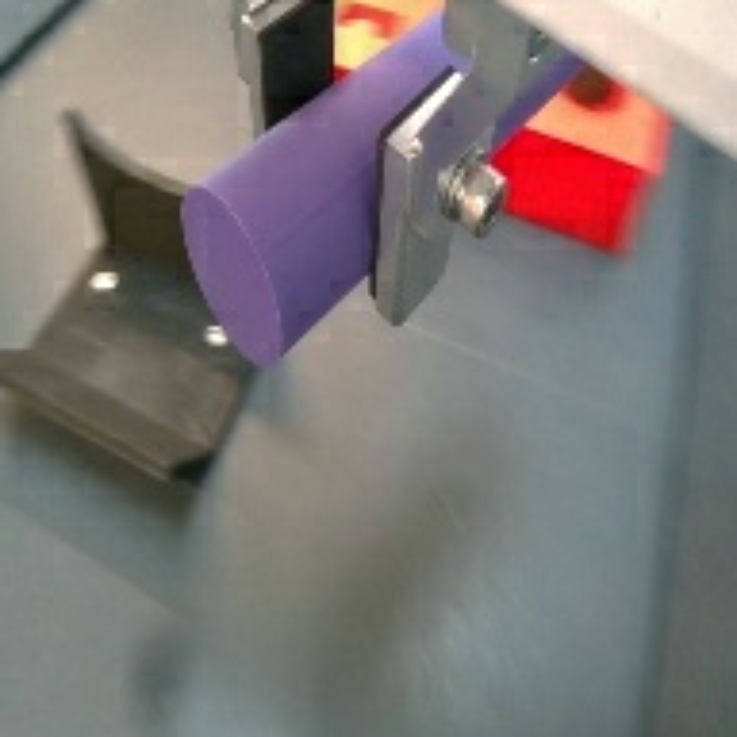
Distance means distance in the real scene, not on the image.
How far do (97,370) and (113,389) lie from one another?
14 millimetres

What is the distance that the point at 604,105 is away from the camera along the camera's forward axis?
34.9 centimetres

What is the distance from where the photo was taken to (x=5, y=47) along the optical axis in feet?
1.43

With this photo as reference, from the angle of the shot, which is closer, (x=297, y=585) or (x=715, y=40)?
(x=715, y=40)

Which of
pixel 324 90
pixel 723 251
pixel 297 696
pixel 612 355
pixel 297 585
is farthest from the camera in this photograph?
pixel 723 251

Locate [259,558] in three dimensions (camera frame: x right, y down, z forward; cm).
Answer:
(-5.0, 6.5, 27.3)

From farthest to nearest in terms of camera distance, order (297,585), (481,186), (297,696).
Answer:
(297,585), (297,696), (481,186)

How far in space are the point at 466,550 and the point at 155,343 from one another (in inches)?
7.06

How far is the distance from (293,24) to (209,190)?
0.118 ft

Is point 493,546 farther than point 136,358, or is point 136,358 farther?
point 136,358

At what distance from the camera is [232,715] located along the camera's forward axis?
24.3 centimetres

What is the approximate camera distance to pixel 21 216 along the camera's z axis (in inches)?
14.49

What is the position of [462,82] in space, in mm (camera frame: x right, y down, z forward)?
(16, -38, 105)

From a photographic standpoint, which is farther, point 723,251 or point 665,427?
point 723,251

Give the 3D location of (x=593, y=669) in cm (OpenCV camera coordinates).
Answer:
(9.2, 9.3, 25.8)

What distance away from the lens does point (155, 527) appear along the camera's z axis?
0.910 feet

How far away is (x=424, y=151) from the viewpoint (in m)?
0.11

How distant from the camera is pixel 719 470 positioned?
29.0 cm

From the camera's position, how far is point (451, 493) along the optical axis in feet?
0.96

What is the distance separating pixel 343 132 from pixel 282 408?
197 millimetres

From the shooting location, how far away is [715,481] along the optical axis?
0.946ft

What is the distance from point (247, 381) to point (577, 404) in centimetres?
17.1

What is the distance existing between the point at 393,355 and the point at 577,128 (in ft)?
0.46
